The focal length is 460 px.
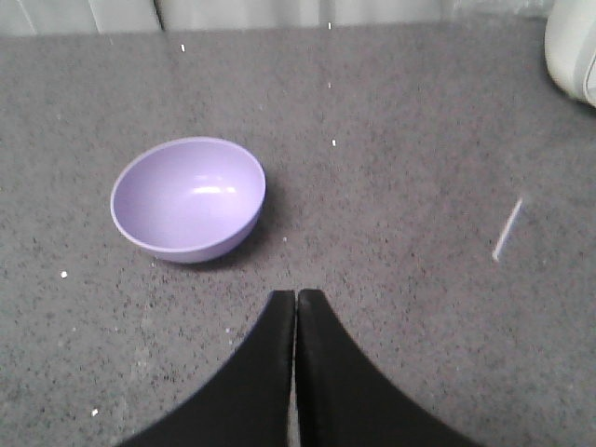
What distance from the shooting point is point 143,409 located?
1.137 ft

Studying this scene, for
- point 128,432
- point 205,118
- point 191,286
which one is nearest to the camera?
point 128,432

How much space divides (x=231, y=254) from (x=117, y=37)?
17.63 inches

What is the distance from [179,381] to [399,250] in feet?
0.723

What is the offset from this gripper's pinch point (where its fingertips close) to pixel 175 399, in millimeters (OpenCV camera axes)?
(-91, 114, 230)

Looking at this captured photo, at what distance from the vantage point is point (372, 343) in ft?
1.220

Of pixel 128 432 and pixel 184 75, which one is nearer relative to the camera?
pixel 128 432

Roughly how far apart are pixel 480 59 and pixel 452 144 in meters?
0.178

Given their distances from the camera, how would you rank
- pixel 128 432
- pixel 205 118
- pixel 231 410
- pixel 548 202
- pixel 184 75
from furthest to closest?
pixel 184 75
pixel 205 118
pixel 548 202
pixel 128 432
pixel 231 410

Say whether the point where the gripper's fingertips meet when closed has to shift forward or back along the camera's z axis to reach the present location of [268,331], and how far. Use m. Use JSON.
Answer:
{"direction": "back", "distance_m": 0.028}

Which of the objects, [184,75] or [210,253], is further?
[184,75]

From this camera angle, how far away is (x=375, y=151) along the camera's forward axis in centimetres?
51.1

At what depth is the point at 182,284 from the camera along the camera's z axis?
16.19 inches

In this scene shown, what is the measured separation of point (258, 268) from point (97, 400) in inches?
6.38

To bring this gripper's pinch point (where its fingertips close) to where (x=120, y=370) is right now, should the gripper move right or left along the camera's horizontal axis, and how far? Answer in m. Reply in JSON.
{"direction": "left", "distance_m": 0.139}

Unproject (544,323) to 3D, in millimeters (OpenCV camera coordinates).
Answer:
(201, 94, 376)

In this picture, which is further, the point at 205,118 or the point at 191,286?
the point at 205,118

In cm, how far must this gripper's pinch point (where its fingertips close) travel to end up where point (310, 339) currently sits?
3.0

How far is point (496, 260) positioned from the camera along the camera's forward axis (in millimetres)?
415

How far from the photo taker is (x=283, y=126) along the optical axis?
545 millimetres

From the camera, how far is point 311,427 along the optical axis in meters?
0.075

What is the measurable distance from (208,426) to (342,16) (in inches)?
28.08

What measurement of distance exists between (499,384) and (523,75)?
1.330 feet

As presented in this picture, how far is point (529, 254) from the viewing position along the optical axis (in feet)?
1.371

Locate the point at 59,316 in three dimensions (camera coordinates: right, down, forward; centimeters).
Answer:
(-20.4, 9.3, 39.9)

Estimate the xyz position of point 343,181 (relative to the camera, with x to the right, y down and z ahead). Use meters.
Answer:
(0.049, -0.029, 0.484)

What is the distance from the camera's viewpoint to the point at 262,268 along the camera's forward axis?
418 mm
